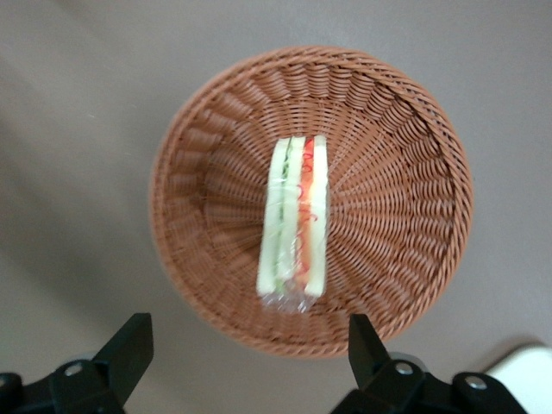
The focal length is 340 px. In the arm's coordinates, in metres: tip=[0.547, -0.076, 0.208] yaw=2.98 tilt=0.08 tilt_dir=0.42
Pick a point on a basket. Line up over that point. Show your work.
Basket: at (401, 180)
Where the gripper would land: (269, 255)
Gap right in the image ~ 0.124 m
Gap up in the image ~ 0.045 m
Image right, in the arm's axes = (cos(yaw), sin(yaw)) = (cos(2.98), sin(2.98)) = (-0.987, 0.161)
Image up, in the arm's axes = (-sin(yaw), cos(yaw)) = (-0.161, -0.987)
Move = gap right * image right + gap up * image up = 0.124 * (-0.987, 0.161) + 0.045 * (-0.161, -0.987) = (-0.130, -0.024) m
Goal = tip + move = (0.547, -0.076) + (-0.130, -0.024) = (0.417, -0.100) m
Distance to move = sqrt((-0.130)**2 + (-0.024)**2) = 0.132 m
Lined up to begin with (within 0.02 m)? 0.132 >= 0.02, so no
